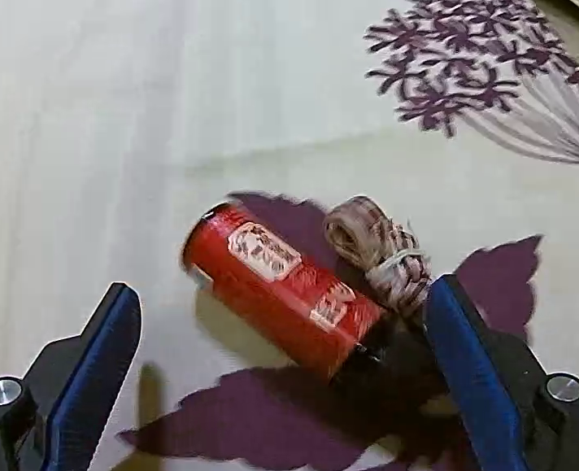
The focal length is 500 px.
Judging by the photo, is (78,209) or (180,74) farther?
(180,74)

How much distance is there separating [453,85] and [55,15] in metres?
0.193

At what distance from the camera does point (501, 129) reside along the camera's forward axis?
0.170 metres

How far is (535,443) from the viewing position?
0.229 feet

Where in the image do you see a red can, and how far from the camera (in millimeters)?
[284, 290], 120 millimeters

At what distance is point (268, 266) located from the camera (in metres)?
0.122

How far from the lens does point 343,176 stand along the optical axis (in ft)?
0.528

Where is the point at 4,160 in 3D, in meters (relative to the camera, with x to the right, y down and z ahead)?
(-0.107, -0.025, 0.165)

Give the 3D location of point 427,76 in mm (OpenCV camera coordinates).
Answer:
(55, -62, 186)

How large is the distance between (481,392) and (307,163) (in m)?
0.100

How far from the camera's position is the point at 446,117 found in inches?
6.85

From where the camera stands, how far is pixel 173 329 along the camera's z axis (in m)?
0.134

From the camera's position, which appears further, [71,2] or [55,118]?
[71,2]

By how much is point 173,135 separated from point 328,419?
10.8cm

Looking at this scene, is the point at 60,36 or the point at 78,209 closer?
the point at 78,209

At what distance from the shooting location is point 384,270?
12.9 centimetres

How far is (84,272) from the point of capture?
0.467 feet

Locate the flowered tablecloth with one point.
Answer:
(80, 106)

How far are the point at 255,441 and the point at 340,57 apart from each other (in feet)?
0.482
